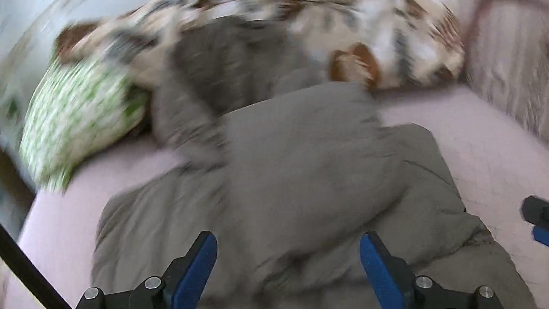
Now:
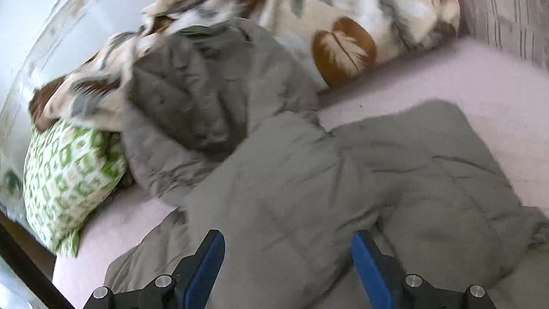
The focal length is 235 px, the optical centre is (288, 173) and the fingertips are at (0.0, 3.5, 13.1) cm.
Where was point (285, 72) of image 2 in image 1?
[306, 76]
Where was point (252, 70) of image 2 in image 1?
[278, 67]
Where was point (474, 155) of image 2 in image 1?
[435, 167]
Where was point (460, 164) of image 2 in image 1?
[424, 170]
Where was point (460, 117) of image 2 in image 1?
[433, 142]
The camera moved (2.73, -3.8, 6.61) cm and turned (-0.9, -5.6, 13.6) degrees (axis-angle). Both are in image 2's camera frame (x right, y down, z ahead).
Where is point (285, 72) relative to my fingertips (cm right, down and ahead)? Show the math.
Match in image 1: (306, 76)
Lens distortion: small
Corrected for the turn = (306, 76) rotated by (0.9, 5.6, -13.6) degrees = (305, 67)
Shift in x = 305 - 285 = 20 px
Pixels from centre = 305 - 288 = 17 px
Depth = (focal length * move right - pixels from centre * move ahead) / shift = (235 * 2.73 - 17 * 6.61) / 20 = (641.55 - 112.37) / 20 = 529.18 / 20 = 26.5 cm
Right of the camera ≈ -0.4 cm
Down from the camera ≈ -12.1 cm
From the fingertips = (right, down, depth) - fingertips = (-0.4, -12.1, 26.5) - (0.0, 3.5, 13.1) = (-0.4, -15.6, 13.4) cm
Would the fingertips close on that exact spot? no
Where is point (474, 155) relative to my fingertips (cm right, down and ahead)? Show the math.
Match in image 1: (435, 167)
Lens distortion: too large to triangulate
Estimated depth ≈ 15.5 cm
Right of the camera ≈ 15.9 cm
Down from the camera ≈ -1.6 cm
From the fingertips = (right, down, depth) - fingertips = (15.9, -1.6, 15.5) - (0.0, 3.5, 13.1) = (15.9, -5.1, 2.4) cm
Would the fingertips close on that exact spot? no
